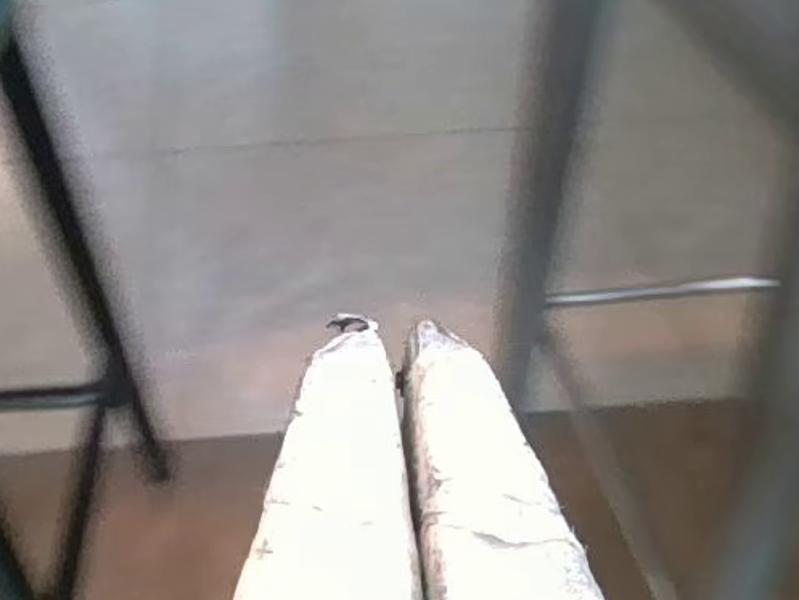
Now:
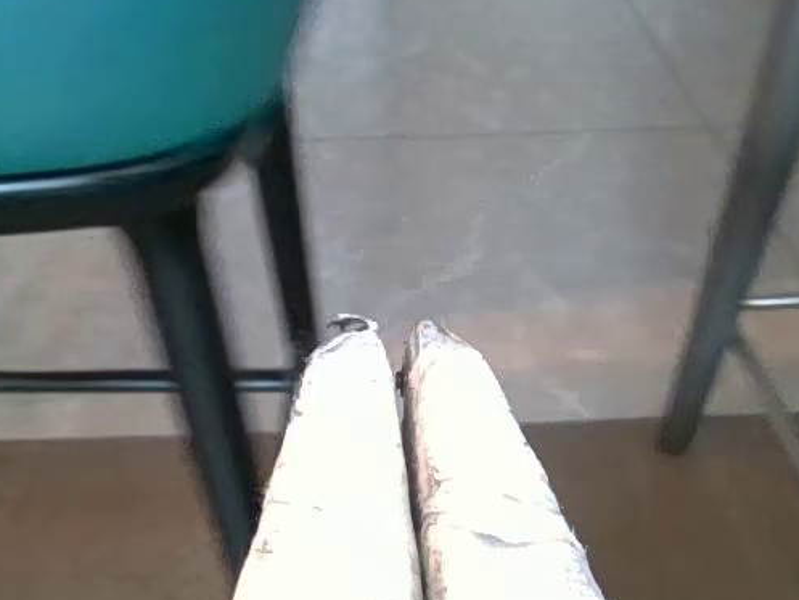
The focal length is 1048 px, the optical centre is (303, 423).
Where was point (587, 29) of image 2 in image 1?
[459, 32]
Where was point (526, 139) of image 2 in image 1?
[389, 143]
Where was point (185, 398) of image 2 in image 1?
out of view
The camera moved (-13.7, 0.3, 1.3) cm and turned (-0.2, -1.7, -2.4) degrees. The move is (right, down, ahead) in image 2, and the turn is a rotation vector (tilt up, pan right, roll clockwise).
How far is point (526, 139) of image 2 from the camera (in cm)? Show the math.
Match in image 1: (389, 143)
Lens distortion: small
Corrected for the turn = (389, 143) rotated by (0.2, 1.7, 2.4) degrees = (432, 143)
Disparity in x = 432 - 526 = -94 px
Pixels from centre = 432 - 303 = 129 px
Depth = (focal length * move right - pixels from centre * move ahead) / disparity = (1048 * (-13.7) - 129 * 1.3) / (-94) = (-14357.6 - 167.7) / (-94) = -14525.3 / (-94) = 154.5 cm
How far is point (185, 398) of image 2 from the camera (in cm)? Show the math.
Match in image 1: out of view, so can't triangulate
Estimated depth ≈ 52.5 cm
